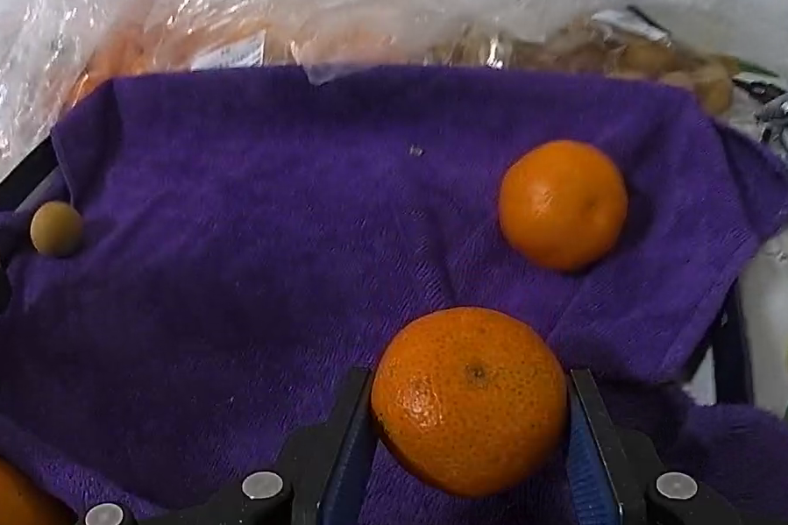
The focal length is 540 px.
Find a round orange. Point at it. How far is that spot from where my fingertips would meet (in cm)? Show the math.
Where the fingertips would meet: at (472, 396), depth ≈ 12.9 cm
Round orange: at (470, 407), depth ≈ 9.7 cm
Ahead = object depth − fingertip depth = 9.7 − 12.9 = -3.2 cm
Right of the fingertips ≈ -0.1 cm
Down from the fingertips ≈ -0.7 cm
Distance = √(ahead² + right² + down²) = √((-3.2)² + (-0.1)² + (-0.7)²) = 3.3 cm
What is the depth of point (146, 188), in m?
0.235
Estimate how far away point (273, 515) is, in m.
0.069
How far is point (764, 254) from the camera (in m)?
0.188
